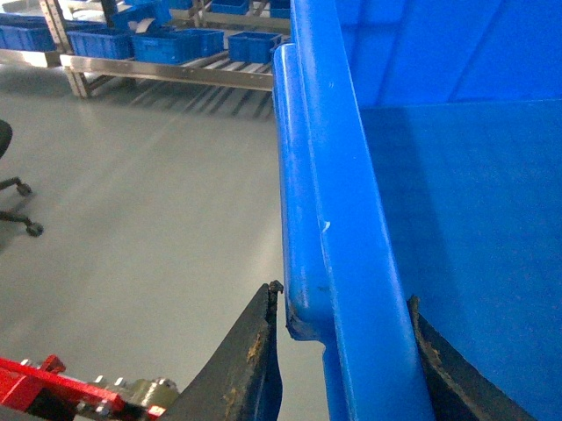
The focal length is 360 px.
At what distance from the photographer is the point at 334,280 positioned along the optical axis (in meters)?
0.076

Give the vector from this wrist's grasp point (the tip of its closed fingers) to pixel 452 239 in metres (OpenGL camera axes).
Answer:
(0.111, 0.006, -0.160)

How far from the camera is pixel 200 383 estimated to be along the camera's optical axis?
0.221ft

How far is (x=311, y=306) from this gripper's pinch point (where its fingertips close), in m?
0.022

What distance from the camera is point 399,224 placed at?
0.270 meters

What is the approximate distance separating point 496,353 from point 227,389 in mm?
217

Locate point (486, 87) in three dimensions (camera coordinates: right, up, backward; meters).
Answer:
(0.166, 0.110, -0.297)

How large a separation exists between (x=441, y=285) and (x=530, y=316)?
0.197 feet

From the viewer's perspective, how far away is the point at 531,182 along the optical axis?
0.879 ft

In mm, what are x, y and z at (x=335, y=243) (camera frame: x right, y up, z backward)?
(10, -6, -80)

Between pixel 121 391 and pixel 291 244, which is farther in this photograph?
pixel 121 391

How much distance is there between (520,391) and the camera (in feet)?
0.665

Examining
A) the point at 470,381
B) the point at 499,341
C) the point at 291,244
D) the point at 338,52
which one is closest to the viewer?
the point at 470,381

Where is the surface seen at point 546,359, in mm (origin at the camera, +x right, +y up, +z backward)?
(160, -89, -220)

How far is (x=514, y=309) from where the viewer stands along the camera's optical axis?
0.781 feet

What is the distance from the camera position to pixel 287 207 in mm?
94

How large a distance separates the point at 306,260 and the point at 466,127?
0.898 ft

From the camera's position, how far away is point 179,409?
64 mm

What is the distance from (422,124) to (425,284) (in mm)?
138

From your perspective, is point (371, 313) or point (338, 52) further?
point (338, 52)

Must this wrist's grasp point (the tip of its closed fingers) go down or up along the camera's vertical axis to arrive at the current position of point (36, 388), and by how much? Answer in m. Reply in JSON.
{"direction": "down", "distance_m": 0.157}

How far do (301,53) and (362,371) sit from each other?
0.336 feet

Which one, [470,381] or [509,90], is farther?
[509,90]

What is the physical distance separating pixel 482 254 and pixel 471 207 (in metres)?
0.035

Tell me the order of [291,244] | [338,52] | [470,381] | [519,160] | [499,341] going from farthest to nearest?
1. [519,160]
2. [499,341]
3. [338,52]
4. [291,244]
5. [470,381]

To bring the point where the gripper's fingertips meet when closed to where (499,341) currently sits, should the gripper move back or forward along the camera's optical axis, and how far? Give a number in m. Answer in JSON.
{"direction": "forward", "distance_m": 0.125}

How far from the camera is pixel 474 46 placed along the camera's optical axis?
0.838 feet
